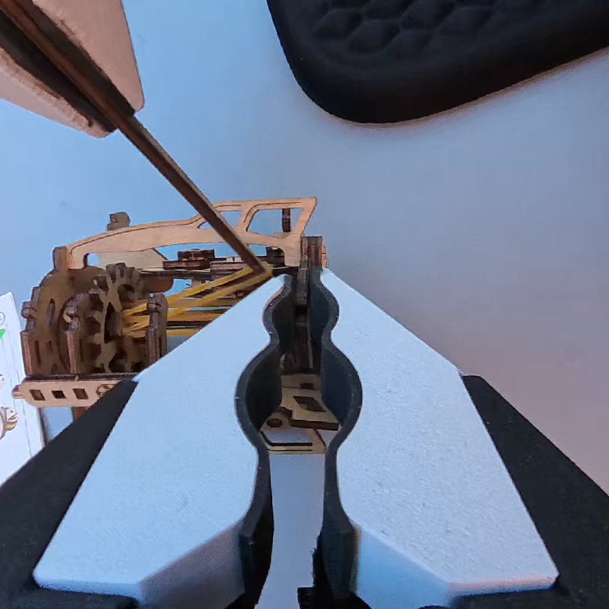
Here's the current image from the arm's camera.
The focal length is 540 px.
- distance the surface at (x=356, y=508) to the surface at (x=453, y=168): 17 centimetres
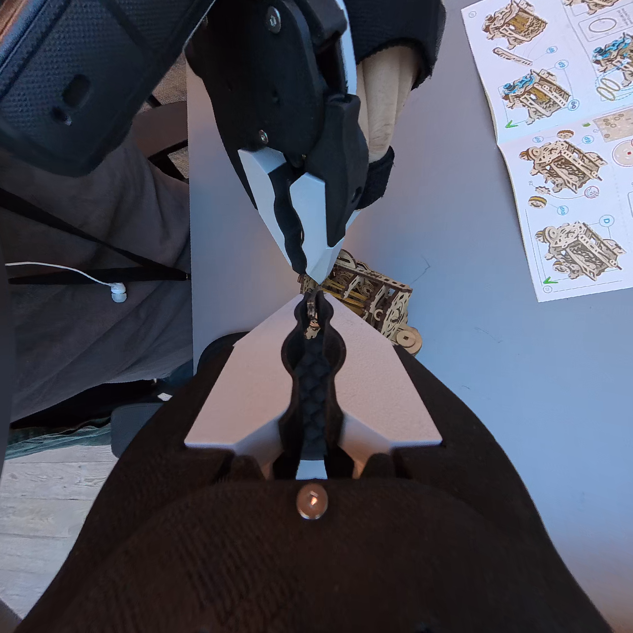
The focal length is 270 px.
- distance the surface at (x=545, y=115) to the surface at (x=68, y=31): 34 centimetres
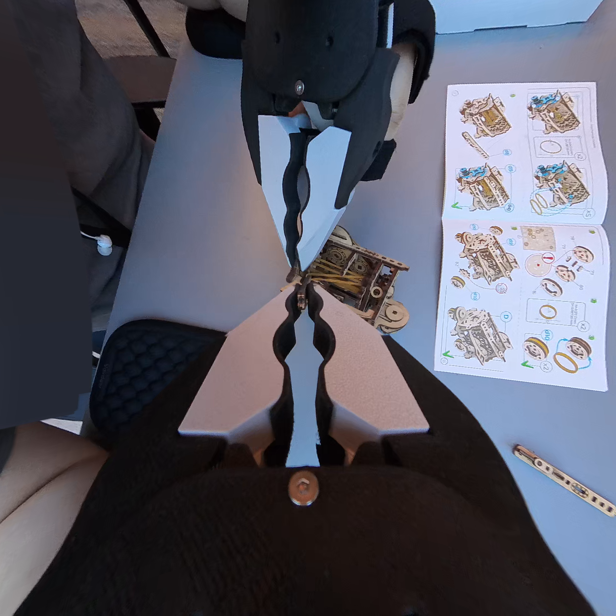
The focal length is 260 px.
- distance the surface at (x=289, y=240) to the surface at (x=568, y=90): 34 centimetres
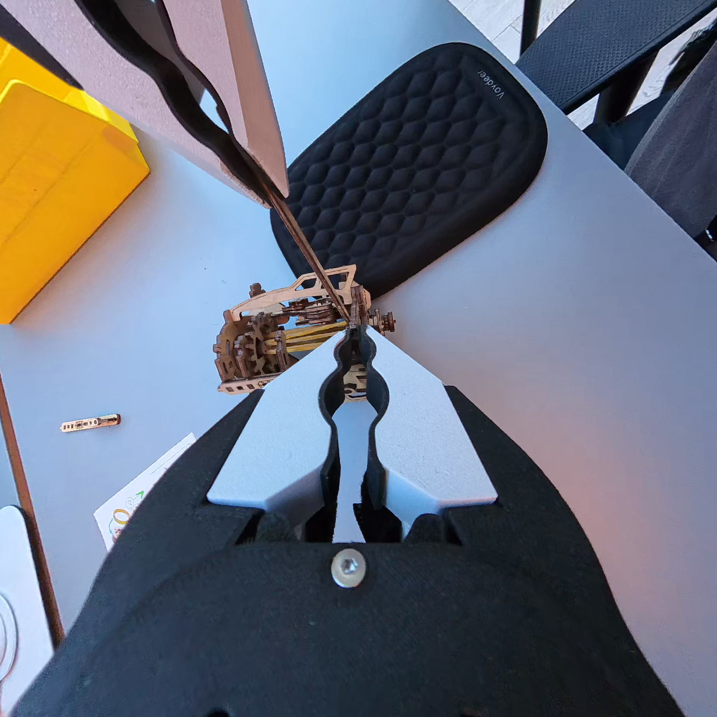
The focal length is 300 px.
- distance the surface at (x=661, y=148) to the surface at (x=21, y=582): 68 centimetres
